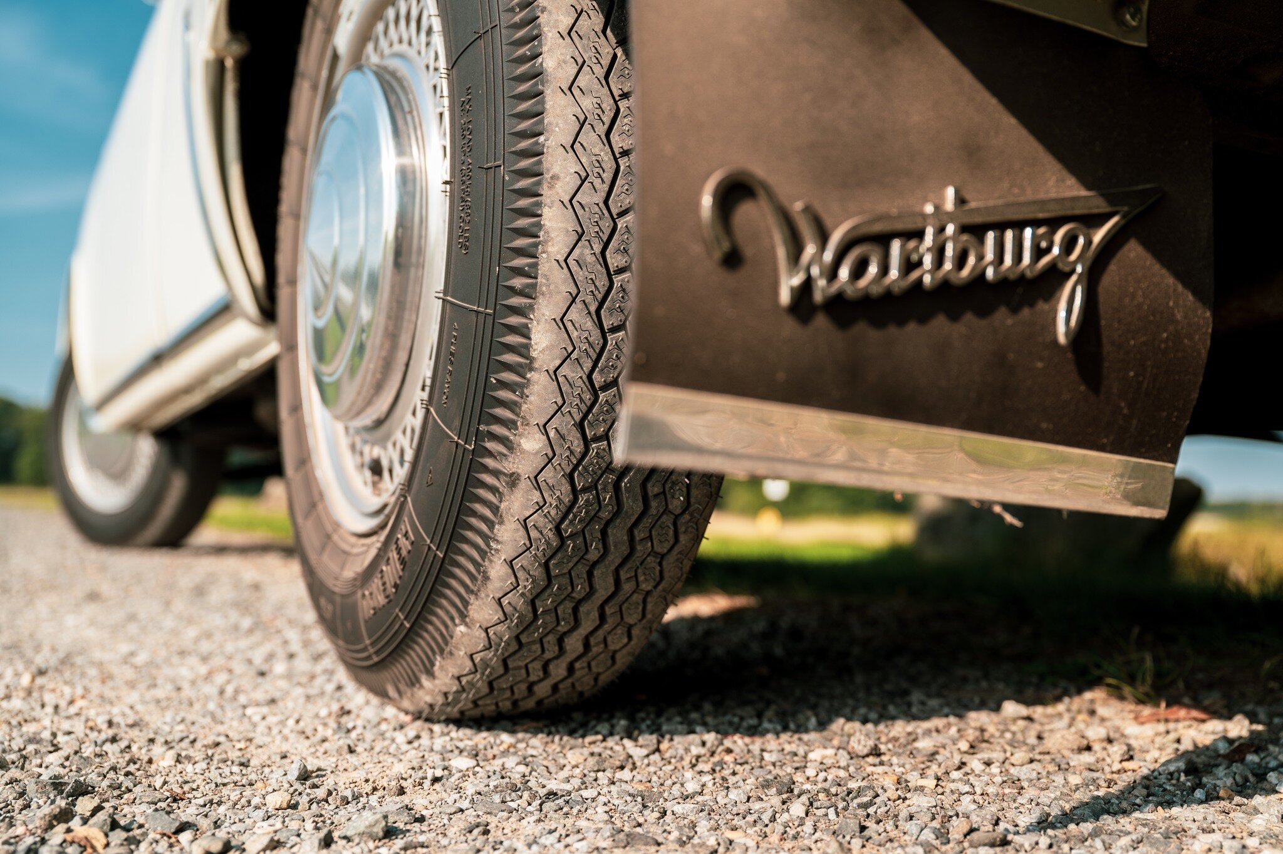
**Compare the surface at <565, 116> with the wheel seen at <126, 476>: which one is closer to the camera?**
surface at <565, 116>

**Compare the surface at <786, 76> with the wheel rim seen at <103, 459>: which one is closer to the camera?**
surface at <786, 76>

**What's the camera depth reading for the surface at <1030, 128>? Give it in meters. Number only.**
1.21

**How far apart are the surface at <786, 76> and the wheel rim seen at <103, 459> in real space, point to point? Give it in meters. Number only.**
2.72

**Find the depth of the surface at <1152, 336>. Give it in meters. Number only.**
1.26

